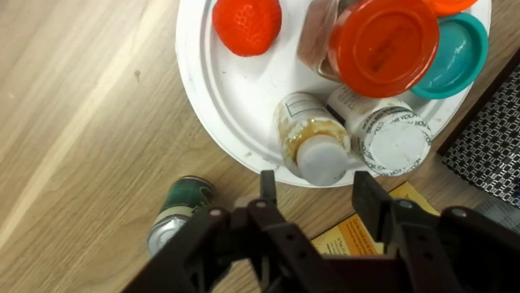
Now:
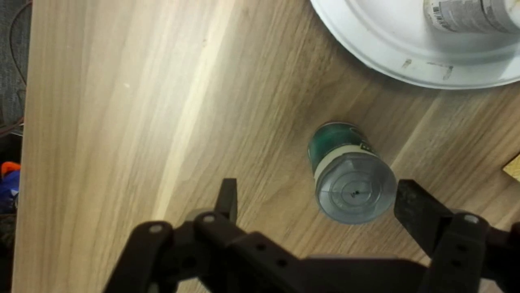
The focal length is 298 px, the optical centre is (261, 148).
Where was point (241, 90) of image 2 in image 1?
[121, 131]
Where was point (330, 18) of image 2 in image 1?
[197, 106]
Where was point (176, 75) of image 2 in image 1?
[62, 102]
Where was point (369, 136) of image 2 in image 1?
[220, 194]
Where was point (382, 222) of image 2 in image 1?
hidden
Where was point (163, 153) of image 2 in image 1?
[35, 163]
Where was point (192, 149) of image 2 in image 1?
[64, 166]
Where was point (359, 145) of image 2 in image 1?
[193, 208]
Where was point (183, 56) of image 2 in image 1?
[73, 89]
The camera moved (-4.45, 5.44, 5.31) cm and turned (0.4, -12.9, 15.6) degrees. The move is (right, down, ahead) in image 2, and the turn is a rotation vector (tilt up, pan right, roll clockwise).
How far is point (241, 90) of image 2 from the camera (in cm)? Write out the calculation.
Same point in image 1: (121, 131)
Lens distortion: small
Corrected for the turn = (121, 131) rotated by (-0.4, 12.9, -15.6) degrees = (196, 161)
Disparity in y = 161 - 90 = 71 px
Pixels from centre = 161 - 148 = 13 px
Depth = (focal length * move down - pixels from centre * move ahead) / disparity = (298 * 5.44 - 13 * 5.31) / 71 = (1621.12 - 69.03) / 71 = 1552.09 / 71 = 21.9 cm
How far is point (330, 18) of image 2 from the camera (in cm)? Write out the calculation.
Same point in image 1: (197, 106)
Lens distortion: small
Corrected for the turn = (197, 106) rotated by (-0.4, 12.9, -15.6) degrees = (256, 118)
Disparity in y = 118 - 18 = 100 px
Pixels from centre = 118 - 148 = -30 px
Depth = (focal length * move down - pixels from centre * move ahead) / disparity = (298 * 5.44 - (-30) * 5.31) / 100 = (1621.12 - (-159.3)) / 100 = 1780.42 / 100 = 17.8 cm
